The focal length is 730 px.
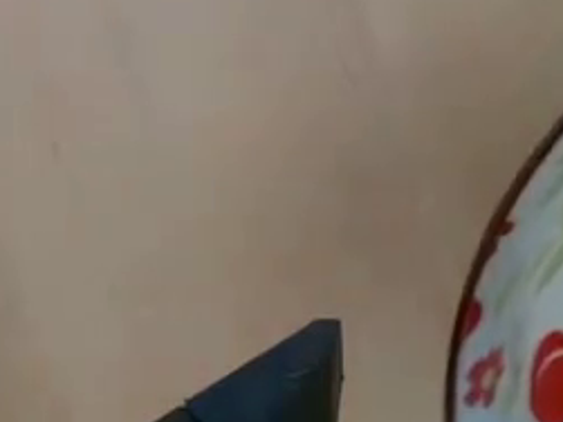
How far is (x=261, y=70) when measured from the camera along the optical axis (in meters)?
0.149

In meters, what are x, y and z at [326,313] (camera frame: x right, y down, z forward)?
(0.010, 0.022, 0.156)

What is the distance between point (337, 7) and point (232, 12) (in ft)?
0.069

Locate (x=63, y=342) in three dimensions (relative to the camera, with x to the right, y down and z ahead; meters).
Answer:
(-0.048, 0.030, 0.173)

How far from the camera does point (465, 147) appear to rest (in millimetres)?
142

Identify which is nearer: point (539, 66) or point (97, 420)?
point (539, 66)

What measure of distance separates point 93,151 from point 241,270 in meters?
0.040

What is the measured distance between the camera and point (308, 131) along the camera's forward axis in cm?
14.9

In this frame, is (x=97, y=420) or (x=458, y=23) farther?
(x=97, y=420)

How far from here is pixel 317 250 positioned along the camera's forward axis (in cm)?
15.4

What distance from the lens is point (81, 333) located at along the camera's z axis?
0.563 ft

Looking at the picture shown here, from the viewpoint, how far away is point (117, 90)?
0.158m

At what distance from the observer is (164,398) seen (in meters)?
0.171

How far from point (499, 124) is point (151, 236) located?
77 mm

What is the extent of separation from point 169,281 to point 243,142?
35 mm

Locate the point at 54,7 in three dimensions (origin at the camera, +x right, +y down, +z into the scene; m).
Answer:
(-0.045, -0.041, 0.158)

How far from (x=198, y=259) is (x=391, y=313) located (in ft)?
0.141

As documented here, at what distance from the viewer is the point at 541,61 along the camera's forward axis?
0.135 meters

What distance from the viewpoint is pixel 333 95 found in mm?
147

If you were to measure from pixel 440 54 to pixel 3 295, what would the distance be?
110 millimetres
